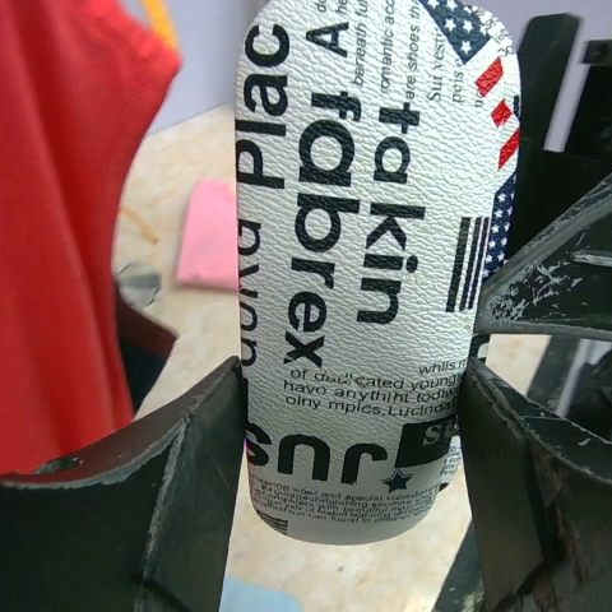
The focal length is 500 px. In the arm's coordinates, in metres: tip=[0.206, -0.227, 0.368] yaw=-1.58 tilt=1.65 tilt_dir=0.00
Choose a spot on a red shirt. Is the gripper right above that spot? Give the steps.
Red shirt: pixel (52, 86)
Spot straight below the gripper: (355, 370)
Error right in the picture ≈ -0.104 m
Error up in the picture ≈ 0.064 m
Picture right, in the arm's axes = (cos(yaw), sin(yaw)) = (cos(-1.58), sin(-1.58)) = (-0.009, -1.000)
Picture up, in the arm's axes = (-sin(yaw), cos(yaw)) = (1.000, -0.009)
Move = error right × picture right + error up × picture up = -0.104 × (-0.009, -1.000) + 0.064 × (1.000, -0.009) = (0.065, 0.103) m
New position = tip + move = (0.206, -0.227) + (0.065, 0.103) = (0.271, -0.124) m
Length of the move = √(0.065² + 0.103²) = 0.122 m
Lined up (within 0.02 m)? 0.122 ≥ 0.02, so no
